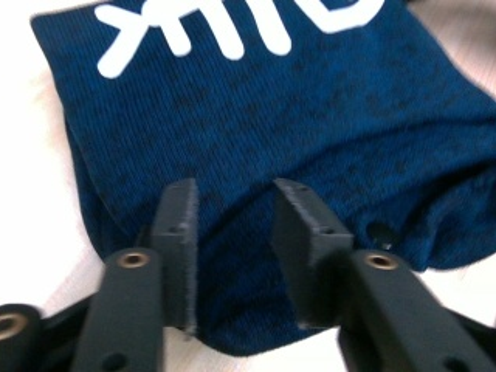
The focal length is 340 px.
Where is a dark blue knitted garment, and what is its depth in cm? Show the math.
Pixel: (239, 93)
Edges: (81, 202), (485, 95)
Apparent span = √((485 - 81)² + (202 - 95)²) = 418 px
Real span ≈ 18.1 cm
Distance from the camera = focal length · real span / apparent span = 340 · 18.1 / 418 = 14.7 cm
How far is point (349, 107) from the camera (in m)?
0.134
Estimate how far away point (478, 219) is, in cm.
13.9
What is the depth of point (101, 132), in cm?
12.7
